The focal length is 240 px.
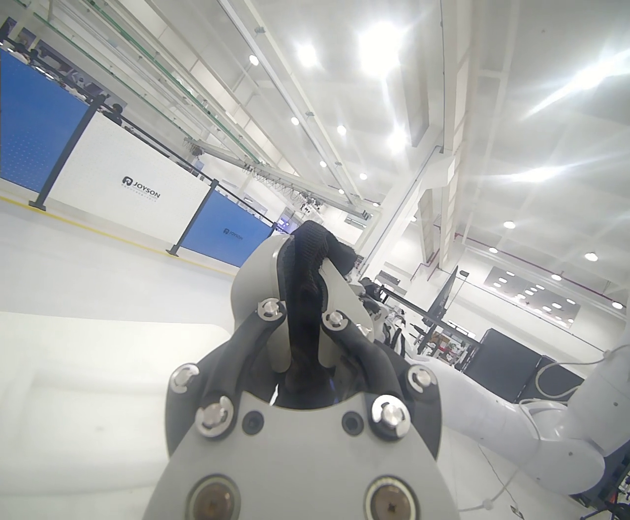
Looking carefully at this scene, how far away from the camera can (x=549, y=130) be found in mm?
3030

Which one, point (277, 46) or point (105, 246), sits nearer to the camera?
point (105, 246)

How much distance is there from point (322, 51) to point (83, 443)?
509.8 cm

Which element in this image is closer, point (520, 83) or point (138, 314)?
point (138, 314)

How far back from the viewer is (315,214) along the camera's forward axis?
6.96m

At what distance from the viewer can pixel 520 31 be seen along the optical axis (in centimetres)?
226.4

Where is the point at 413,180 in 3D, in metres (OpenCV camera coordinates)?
(2.296, -1.692, 4.951)

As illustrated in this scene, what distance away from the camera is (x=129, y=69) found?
4.58 m

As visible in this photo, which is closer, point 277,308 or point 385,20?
point 277,308

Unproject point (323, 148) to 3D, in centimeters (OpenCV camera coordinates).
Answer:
(41.5, -258.5, 544.2)

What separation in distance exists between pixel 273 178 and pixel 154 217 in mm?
4178

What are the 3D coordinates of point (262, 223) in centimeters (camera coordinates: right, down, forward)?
(-74.9, -63.1, 404.8)

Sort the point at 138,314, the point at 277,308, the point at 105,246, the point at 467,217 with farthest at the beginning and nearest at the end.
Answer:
1. the point at 467,217
2. the point at 105,246
3. the point at 138,314
4. the point at 277,308

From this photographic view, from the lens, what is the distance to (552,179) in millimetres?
3656

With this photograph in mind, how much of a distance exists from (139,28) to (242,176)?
3.49 m

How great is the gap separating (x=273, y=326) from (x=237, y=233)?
3867 mm

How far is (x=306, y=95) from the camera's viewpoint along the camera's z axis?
462.9 centimetres

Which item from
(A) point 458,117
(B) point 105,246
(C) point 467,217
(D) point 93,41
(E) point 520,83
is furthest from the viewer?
(C) point 467,217

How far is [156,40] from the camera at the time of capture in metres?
4.29

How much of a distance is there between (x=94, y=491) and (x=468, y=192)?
6.76m

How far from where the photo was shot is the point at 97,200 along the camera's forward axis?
238.6cm

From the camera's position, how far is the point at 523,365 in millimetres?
2854

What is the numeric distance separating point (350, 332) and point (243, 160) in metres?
6.97
